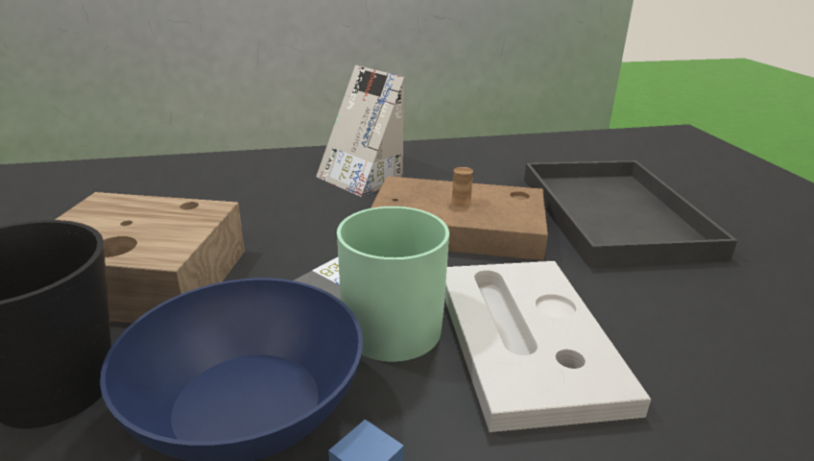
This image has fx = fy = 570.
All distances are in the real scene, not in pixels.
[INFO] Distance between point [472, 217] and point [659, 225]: 6.9 in
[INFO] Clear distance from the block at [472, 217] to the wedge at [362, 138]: 0.8 in
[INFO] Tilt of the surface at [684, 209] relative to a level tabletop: 89 deg
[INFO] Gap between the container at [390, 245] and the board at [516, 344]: 0.3 in
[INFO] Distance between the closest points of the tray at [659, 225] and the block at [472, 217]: 0.3 in
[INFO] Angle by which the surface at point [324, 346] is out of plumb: 36 deg
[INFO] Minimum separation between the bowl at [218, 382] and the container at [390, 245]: 0.4 in
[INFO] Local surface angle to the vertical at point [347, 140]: 29 deg
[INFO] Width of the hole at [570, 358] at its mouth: 0.7 in
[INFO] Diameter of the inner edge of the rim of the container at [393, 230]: 2.5 in
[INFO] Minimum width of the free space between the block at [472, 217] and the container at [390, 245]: 3.0 in
